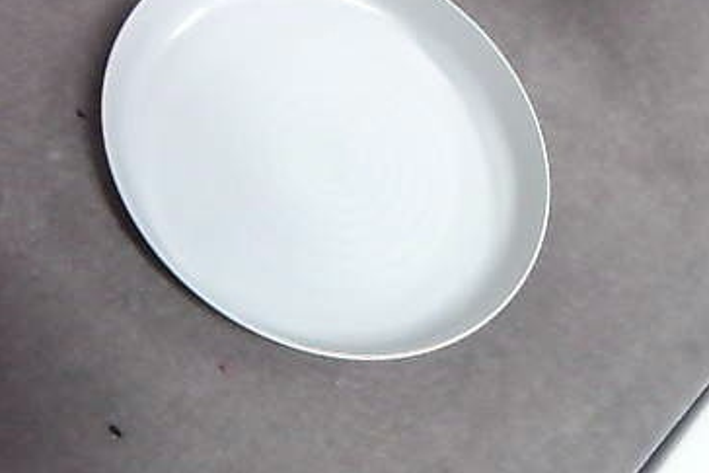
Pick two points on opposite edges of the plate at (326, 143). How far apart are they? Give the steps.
Physical size ≈ 18.7 cm
Edge pixels: (116, 45), (536, 254)
Size in pixels = √((536 - 116)² + (254 - 45)²) = 469 px
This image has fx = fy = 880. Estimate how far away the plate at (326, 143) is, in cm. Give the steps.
Distance = focal length · physical size / size in pixels = 880 · 18.7 / 469 = 35.1 cm
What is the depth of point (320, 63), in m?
0.381
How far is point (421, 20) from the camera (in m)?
0.402
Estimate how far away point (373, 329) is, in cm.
35.0
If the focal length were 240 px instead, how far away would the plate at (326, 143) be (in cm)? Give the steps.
Distance = focal length · physical size / size in pixels = 240 · 18.7 / 469 = 9.6 cm
